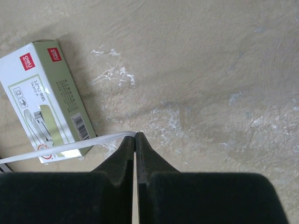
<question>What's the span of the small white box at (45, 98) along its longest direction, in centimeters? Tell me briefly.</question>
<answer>The physical length of the small white box at (45, 98) comes to roughly 9 centimeters.</answer>
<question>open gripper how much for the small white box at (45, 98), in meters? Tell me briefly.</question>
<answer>The width across the small white box at (45, 98) works out to 0.06 meters.</answer>
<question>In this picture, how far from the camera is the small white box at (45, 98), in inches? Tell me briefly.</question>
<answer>The depth of the small white box at (45, 98) is 7 inches.</answer>
